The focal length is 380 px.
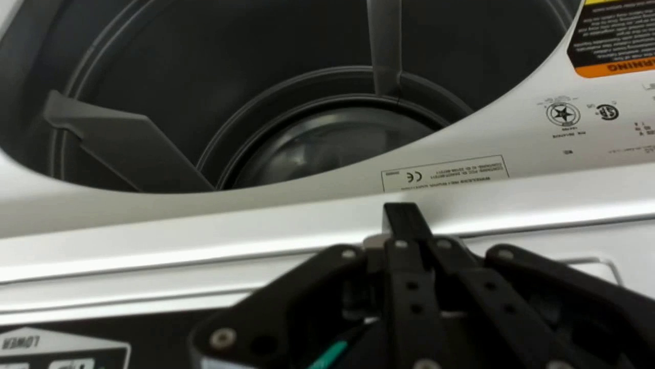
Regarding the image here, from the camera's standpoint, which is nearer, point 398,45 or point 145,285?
point 145,285

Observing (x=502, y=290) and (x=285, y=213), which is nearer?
(x=502, y=290)

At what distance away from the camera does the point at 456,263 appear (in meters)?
0.114

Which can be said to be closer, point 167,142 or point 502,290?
point 502,290

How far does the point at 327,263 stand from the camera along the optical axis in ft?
0.376

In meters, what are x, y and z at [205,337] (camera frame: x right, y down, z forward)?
(-0.028, 0.034, 0.085)

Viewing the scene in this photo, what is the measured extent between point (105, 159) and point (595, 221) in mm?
621

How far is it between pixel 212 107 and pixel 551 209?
2.582 ft

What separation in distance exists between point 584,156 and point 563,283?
0.127 meters

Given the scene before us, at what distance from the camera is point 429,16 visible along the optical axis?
73.2 centimetres

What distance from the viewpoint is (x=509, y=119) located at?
0.220 metres

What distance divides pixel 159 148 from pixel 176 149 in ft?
0.084

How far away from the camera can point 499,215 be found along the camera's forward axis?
17.1 centimetres

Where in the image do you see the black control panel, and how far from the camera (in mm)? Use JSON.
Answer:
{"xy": [153, 328], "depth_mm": 176}

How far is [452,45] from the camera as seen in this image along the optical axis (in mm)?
759

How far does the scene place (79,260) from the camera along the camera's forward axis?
7.78 inches

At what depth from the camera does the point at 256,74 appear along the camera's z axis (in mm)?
876

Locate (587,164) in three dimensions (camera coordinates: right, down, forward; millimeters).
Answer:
(136, -11, 199)
